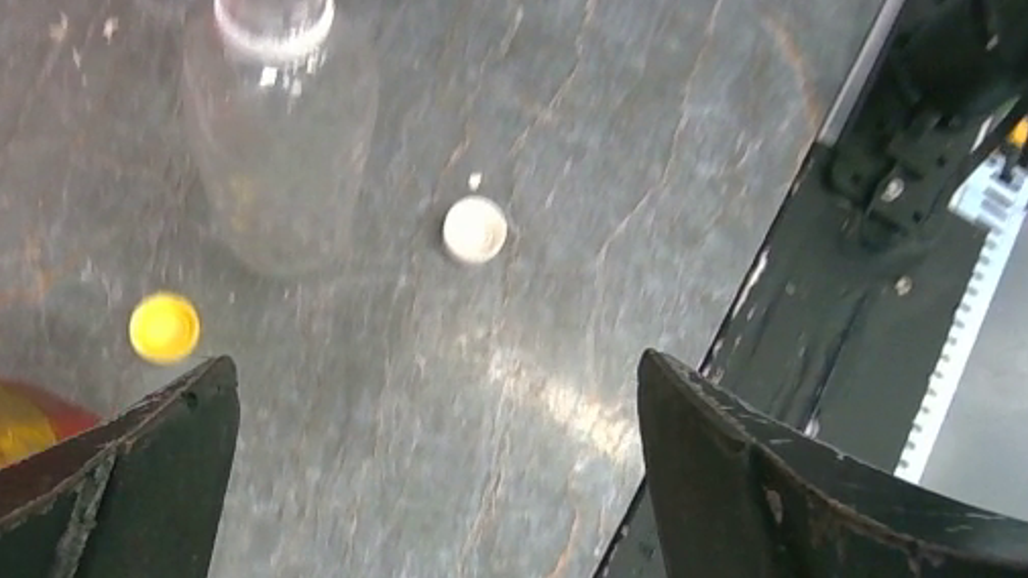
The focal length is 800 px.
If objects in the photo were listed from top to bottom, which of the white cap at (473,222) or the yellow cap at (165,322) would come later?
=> the yellow cap
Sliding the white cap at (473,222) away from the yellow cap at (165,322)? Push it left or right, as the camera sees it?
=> right
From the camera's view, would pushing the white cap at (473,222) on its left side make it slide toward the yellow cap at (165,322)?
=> no
